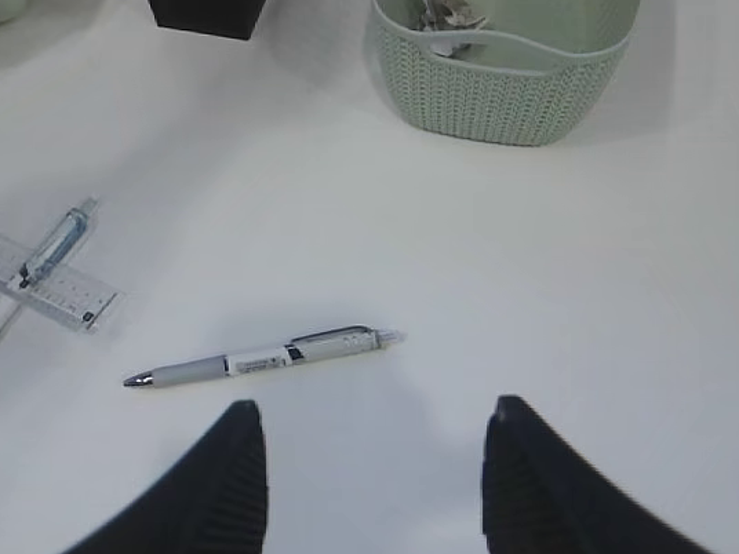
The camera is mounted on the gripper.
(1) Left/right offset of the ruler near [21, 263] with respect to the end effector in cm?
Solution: left by 20.2 centimetres
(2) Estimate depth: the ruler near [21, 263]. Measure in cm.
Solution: roughly 40.3 centimetres
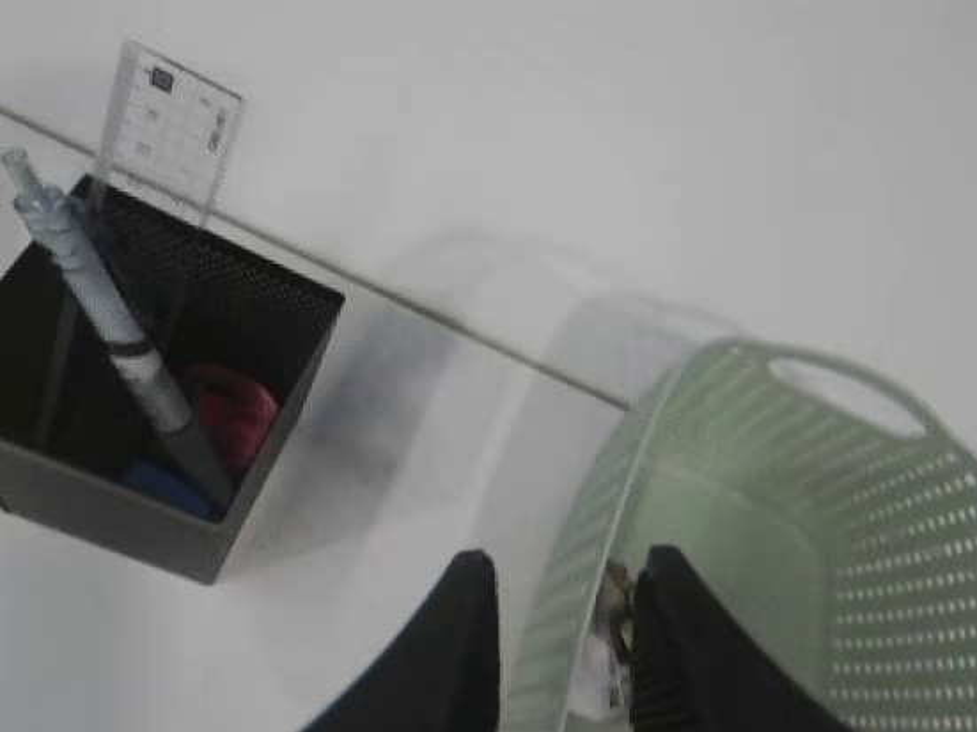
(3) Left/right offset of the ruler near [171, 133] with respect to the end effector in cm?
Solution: left by 9.3 centimetres
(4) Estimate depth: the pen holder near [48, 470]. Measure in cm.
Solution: roughly 20.7 centimetres
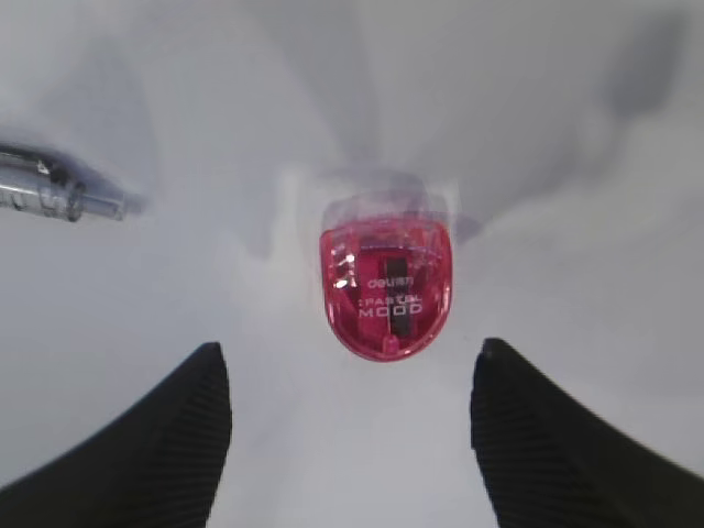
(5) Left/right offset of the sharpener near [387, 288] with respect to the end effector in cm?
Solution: right by 1.1 centimetres
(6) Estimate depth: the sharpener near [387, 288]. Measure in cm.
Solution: roughly 14.7 centimetres
